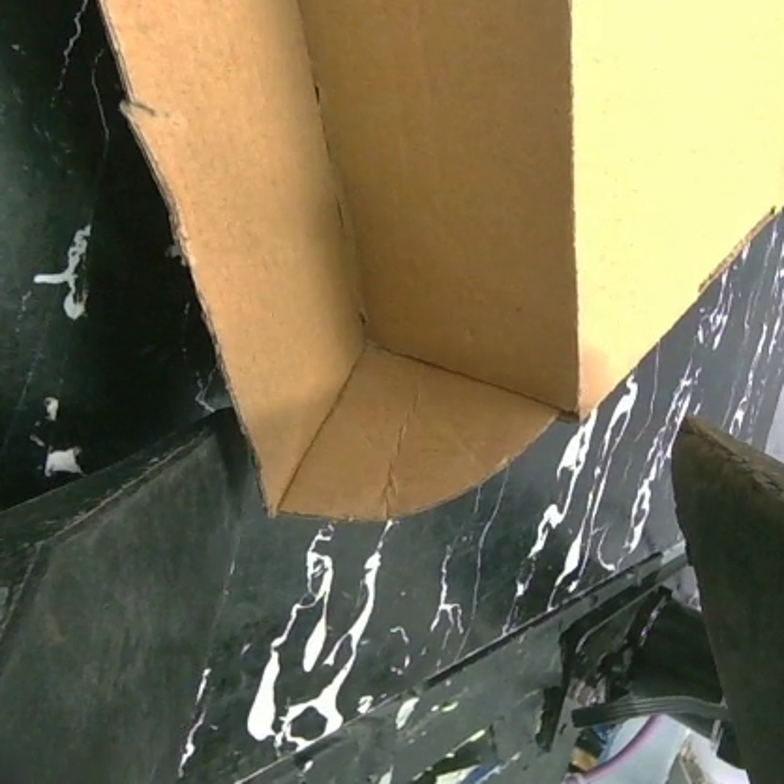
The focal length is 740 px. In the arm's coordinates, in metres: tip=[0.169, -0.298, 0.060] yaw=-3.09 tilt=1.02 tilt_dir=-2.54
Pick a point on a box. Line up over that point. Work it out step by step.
Box: pixel (462, 128)
Going straight down, the gripper lands at: (457, 432)
Error right in the picture ~ 0.004 m
Error up in the picture ~ 0.059 m
Picture right, in the arm's axes = (cos(yaw), sin(yaw)) = (cos(-3.09), sin(-3.09)) = (-0.999, -0.052)
Picture up, in the arm's axes = (-sin(yaw), cos(yaw)) = (0.052, -0.999)
Move = error right * picture right + error up * picture up = 0.004 * (-0.999, -0.052) + 0.059 * (0.052, -0.999) = (-0.001, -0.059) m
New position = tip + move = (0.169, -0.298) + (-0.001, -0.059) = (0.168, -0.357) m
Length of the move = sqrt((-0.001)**2 + (-0.059)**2) = 0.059 m
Already lined up (within 0.02 m)? 0.059 >= 0.02, so no
